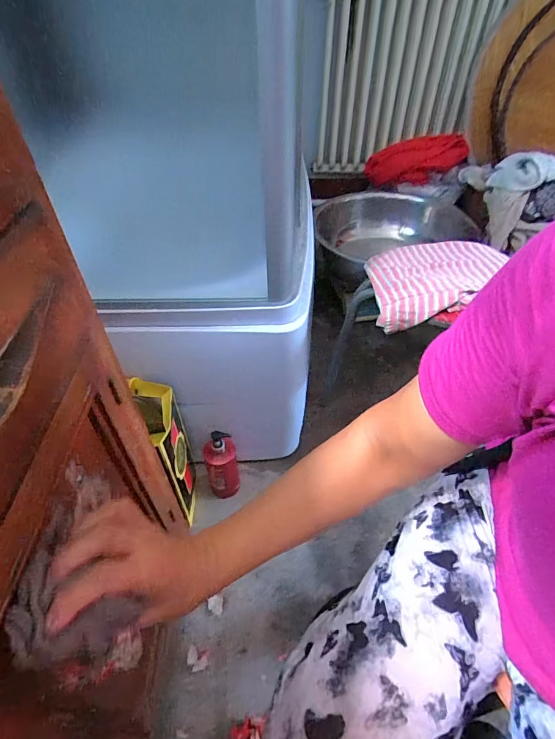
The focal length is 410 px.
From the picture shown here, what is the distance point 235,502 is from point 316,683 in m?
0.617

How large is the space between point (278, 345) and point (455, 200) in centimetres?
92.3

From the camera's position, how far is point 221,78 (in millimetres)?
550

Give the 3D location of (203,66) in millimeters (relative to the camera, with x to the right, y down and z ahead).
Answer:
(-88, -362, 487)

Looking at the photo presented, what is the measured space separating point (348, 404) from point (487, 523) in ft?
2.404

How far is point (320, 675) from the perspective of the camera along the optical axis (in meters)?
0.357

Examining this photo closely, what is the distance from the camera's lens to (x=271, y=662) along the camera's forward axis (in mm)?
730

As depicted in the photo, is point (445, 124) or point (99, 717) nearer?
point (99, 717)

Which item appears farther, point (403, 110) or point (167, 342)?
point (403, 110)

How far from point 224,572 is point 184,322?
0.459m

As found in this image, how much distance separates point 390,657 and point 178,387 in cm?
60.0

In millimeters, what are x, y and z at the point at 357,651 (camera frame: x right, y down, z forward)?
(71, 251, 363)

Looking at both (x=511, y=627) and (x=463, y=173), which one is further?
(x=463, y=173)

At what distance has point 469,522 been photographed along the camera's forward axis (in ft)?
1.441

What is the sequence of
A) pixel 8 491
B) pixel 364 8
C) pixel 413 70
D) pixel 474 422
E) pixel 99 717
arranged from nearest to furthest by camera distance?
pixel 8 491 → pixel 474 422 → pixel 99 717 → pixel 364 8 → pixel 413 70

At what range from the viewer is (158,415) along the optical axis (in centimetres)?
83.2

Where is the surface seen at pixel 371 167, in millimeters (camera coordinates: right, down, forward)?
(330, -710, 1433)

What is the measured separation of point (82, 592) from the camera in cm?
29.2

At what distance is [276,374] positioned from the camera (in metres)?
0.824

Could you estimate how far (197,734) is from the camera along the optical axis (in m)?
0.660

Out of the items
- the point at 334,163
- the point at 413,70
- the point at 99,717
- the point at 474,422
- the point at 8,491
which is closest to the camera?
the point at 8,491

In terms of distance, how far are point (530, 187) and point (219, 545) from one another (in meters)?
1.222

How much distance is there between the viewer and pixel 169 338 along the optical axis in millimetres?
742
